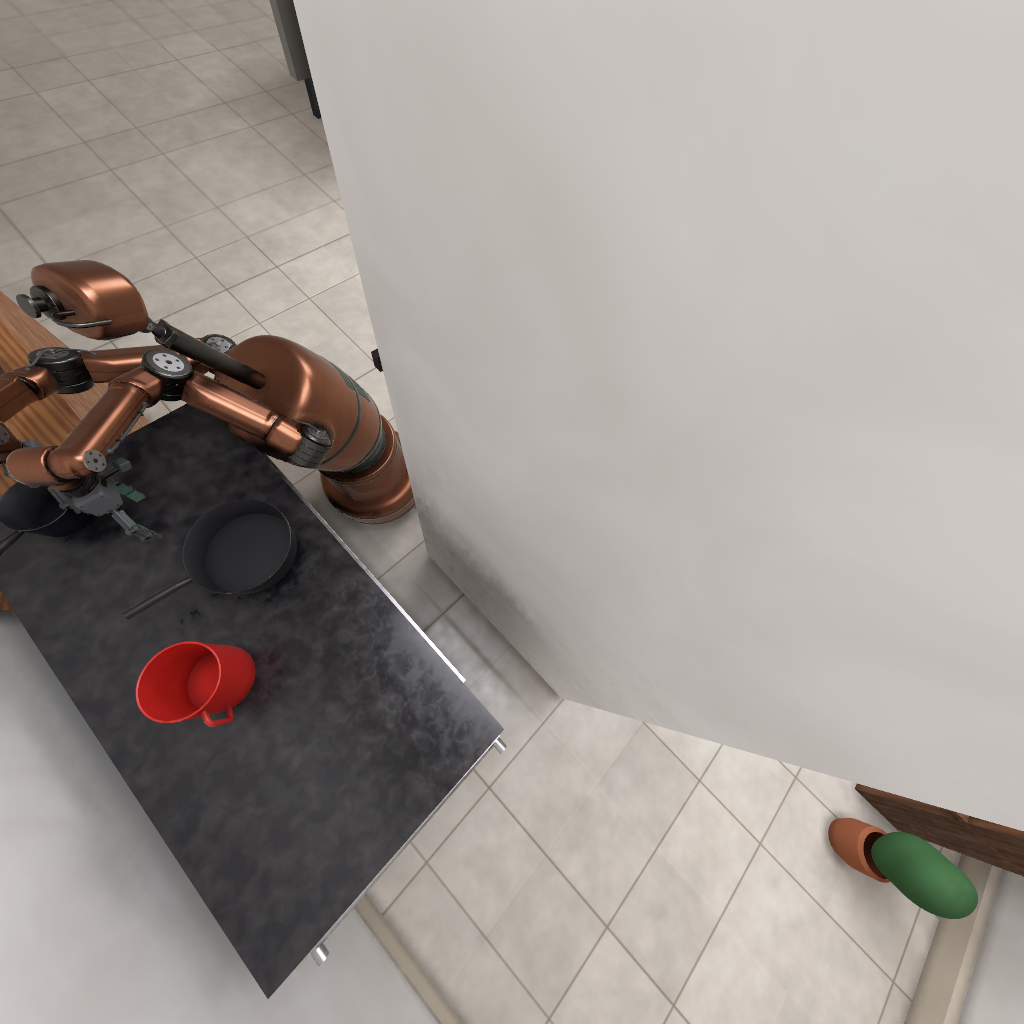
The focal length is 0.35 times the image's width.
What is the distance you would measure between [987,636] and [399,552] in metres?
2.069

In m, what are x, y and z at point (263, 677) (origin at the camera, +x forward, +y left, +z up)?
(1.015, 0.635, -0.423)

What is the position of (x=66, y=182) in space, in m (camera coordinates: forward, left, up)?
(2.742, 3.078, 2.277)

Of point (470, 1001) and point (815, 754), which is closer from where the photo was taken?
point (815, 754)

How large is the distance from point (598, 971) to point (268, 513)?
2.188m

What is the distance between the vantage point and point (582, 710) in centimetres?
195.6

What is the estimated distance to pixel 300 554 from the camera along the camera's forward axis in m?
1.137

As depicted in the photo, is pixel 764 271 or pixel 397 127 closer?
pixel 764 271

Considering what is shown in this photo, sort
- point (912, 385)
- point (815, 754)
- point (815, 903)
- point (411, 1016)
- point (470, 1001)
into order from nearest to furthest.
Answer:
point (912, 385), point (815, 754), point (411, 1016), point (470, 1001), point (815, 903)

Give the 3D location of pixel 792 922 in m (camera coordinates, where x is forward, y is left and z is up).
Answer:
(1.756, -1.241, -1.816)

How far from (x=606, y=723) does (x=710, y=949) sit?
93.8 centimetres

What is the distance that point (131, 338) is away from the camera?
237.1 centimetres

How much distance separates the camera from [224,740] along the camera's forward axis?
0.956m

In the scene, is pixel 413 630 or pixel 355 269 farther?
pixel 355 269

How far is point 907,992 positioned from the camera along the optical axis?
1.719 metres

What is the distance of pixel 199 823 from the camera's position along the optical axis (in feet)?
2.937

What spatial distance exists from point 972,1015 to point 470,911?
6.749ft

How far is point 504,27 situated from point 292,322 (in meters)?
2.865

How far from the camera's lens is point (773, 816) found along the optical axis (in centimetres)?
189.8

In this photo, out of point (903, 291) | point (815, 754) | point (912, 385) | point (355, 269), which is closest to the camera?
point (903, 291)

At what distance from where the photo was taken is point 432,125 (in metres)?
0.339

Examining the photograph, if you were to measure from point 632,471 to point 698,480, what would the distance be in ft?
0.256

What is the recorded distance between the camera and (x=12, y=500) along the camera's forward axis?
1024 millimetres
